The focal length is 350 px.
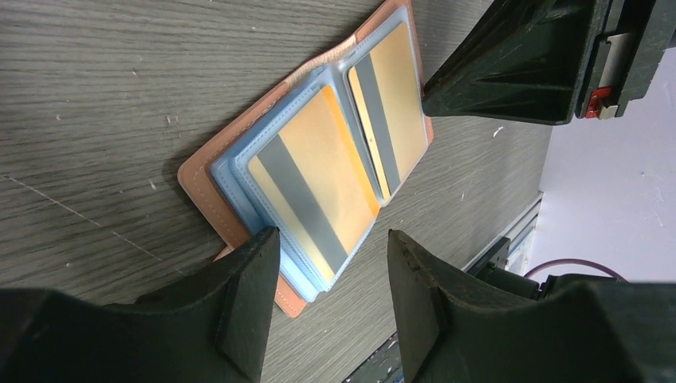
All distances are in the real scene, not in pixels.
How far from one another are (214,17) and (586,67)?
0.165 m

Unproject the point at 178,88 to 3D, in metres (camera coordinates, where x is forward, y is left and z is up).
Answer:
(0.113, 0.052, 0.035)

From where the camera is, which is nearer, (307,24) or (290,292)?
(307,24)

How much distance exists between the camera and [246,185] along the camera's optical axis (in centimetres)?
12.8

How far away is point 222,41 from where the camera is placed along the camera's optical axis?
0.392ft

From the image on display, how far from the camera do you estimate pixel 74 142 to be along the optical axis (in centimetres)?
9.5

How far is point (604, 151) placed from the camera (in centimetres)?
55.6

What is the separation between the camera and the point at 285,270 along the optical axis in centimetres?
15.7

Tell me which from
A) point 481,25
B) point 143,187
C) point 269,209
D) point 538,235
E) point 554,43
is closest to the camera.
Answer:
point 143,187

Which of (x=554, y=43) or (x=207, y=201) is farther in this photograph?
(x=554, y=43)

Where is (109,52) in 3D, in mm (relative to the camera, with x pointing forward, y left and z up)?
(96, 64, 40)

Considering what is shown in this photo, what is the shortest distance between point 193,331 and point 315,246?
10.6cm

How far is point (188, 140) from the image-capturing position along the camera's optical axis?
0.120m

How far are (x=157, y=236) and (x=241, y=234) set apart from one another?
3.1 centimetres

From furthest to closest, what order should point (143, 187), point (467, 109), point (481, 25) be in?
point (467, 109)
point (481, 25)
point (143, 187)

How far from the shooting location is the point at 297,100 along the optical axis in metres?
0.139

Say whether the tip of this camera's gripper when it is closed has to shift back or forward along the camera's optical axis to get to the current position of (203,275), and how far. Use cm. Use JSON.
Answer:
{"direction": "back", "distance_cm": 5.8}

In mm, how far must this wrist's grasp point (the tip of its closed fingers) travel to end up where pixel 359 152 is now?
47

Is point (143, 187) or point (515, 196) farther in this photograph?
point (515, 196)

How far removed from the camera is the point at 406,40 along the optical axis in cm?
18.2

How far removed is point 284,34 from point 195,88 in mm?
44

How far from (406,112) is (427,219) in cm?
11.5

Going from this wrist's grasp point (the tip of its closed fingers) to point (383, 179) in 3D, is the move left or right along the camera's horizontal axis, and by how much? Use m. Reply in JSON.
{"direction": "right", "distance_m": 0.028}

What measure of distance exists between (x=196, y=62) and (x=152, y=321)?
94mm

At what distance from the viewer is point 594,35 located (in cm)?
14.3

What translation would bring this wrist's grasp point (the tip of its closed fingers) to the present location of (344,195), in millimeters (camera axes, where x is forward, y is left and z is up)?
(23, -6, 17)

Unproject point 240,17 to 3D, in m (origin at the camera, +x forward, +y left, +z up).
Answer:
(0.122, 0.035, 0.063)
